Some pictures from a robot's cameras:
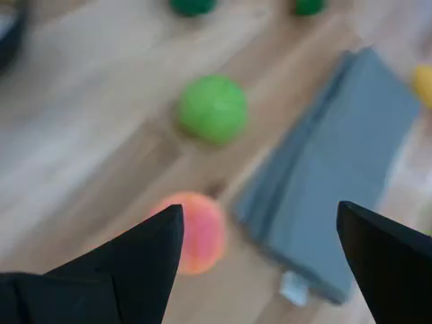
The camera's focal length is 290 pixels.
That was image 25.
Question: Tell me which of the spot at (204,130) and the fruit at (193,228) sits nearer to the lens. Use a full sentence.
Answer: Out of the spot at (204,130) and the fruit at (193,228), closest to the camera is the fruit at (193,228).

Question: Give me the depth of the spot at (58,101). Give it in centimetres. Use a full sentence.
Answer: The range from the camera to the spot at (58,101) is 20.4 cm.

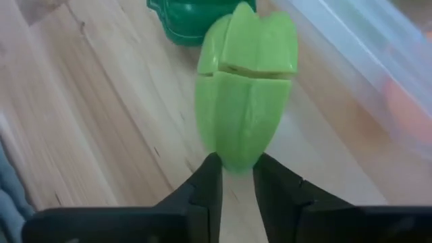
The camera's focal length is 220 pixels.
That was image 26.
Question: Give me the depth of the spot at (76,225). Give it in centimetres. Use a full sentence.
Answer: The camera sees the spot at (76,225) at a depth of 3.5 cm.

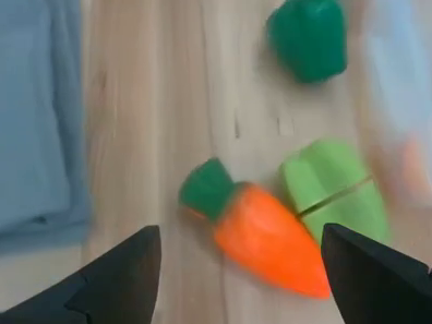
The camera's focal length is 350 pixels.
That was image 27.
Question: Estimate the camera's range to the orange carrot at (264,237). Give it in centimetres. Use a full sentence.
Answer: From the lens, the orange carrot at (264,237) is about 17.3 cm away.

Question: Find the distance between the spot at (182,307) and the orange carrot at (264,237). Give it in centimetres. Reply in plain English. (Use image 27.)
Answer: Straight-line distance, the spot at (182,307) to the orange carrot at (264,237): 6.2 cm.

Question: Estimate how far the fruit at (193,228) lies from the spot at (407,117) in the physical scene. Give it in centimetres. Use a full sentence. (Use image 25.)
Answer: The distance of the spot at (407,117) from the fruit at (193,228) is about 26.8 cm.

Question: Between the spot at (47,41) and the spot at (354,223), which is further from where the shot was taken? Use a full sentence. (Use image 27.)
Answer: Checking the spot at (354,223) against the spot at (47,41), the farther from the camera turns out to be the spot at (47,41).

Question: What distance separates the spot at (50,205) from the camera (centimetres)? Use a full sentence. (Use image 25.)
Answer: Measured from the camera, the spot at (50,205) is 19.1 cm away.

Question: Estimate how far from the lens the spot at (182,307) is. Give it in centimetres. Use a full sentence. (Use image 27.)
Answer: In camera coordinates, the spot at (182,307) has a depth of 18.9 cm.

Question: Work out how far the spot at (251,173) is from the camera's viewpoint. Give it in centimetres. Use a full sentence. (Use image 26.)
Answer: The z-distance from the camera to the spot at (251,173) is 12.6 cm.

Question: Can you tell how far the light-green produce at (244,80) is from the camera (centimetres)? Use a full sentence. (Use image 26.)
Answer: The light-green produce at (244,80) is at a depth of 9.1 cm.

